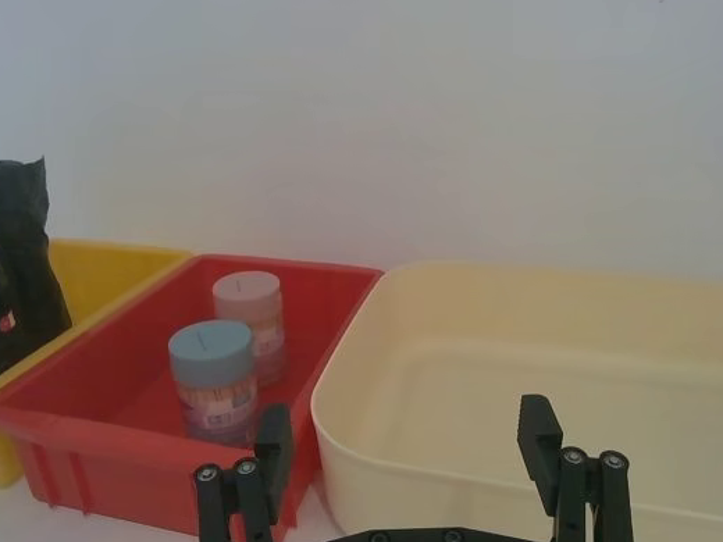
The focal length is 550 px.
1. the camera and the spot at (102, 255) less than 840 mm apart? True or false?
true
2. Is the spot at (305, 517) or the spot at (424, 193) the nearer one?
the spot at (305, 517)
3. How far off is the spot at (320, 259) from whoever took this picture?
564 mm
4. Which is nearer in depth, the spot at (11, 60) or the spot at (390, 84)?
the spot at (390, 84)
